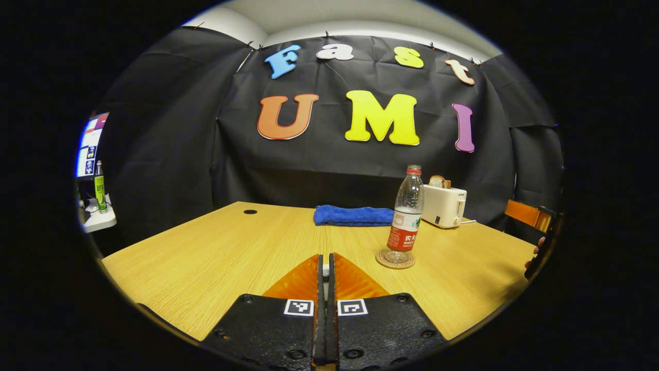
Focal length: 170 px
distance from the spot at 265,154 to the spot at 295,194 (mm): 258
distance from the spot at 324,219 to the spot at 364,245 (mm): 181
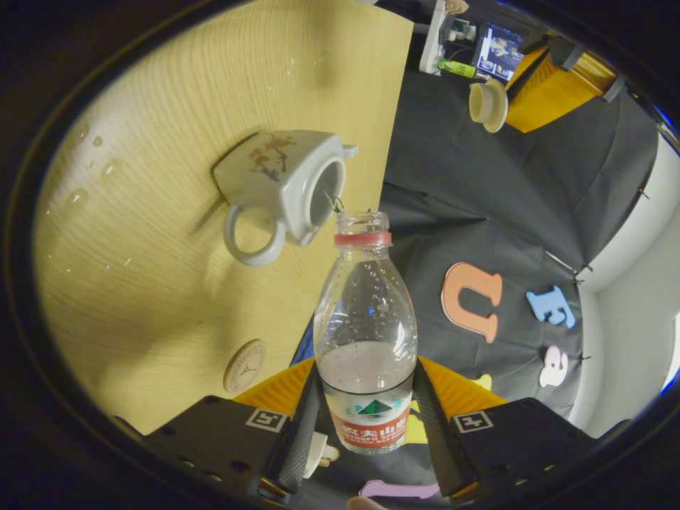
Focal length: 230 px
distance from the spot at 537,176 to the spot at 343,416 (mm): 1303
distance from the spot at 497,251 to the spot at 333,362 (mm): 915
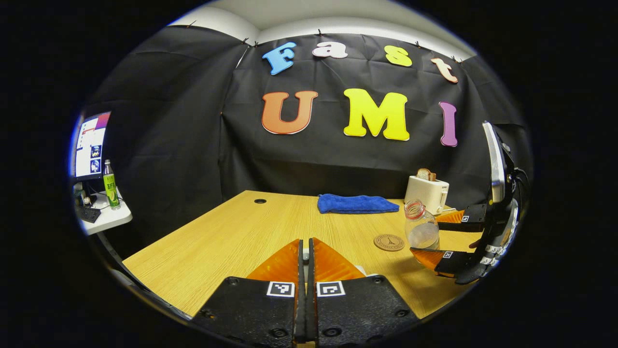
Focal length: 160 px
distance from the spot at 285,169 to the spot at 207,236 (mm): 538
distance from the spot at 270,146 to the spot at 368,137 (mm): 504
